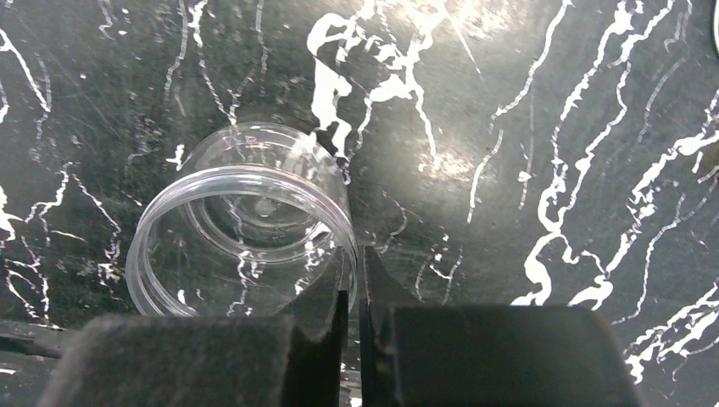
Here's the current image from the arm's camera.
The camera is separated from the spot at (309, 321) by 73 millimeters.
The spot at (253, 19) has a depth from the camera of 163 millimeters.
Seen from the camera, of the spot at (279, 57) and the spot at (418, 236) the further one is the spot at (418, 236).
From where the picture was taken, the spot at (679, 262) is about 227 millimeters away.
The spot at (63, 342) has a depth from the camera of 243 millimeters.
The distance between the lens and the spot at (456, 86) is 178 millimeters.
